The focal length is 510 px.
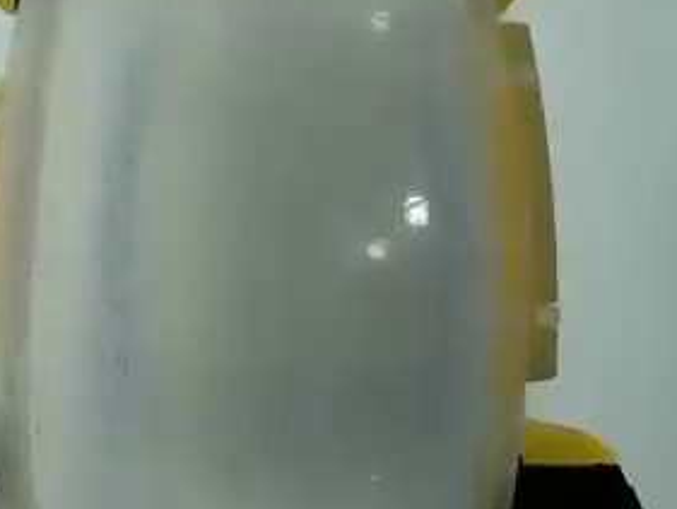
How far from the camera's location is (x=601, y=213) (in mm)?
149

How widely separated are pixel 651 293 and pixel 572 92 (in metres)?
0.071

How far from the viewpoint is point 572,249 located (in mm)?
149

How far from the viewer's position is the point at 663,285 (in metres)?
0.146

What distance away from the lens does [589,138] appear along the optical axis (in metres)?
0.151

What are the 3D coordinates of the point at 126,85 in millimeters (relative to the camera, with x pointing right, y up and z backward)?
(-61, 48, -132)

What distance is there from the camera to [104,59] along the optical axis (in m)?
0.131

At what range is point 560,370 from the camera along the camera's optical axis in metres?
0.146

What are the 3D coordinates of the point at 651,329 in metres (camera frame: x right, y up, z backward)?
(0.104, -0.028, -0.145)

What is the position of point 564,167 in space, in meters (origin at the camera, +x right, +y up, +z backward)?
(0.073, 0.025, -0.151)

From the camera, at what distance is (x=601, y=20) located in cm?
15.2

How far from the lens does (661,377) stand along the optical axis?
0.469 ft

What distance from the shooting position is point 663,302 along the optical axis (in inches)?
5.72
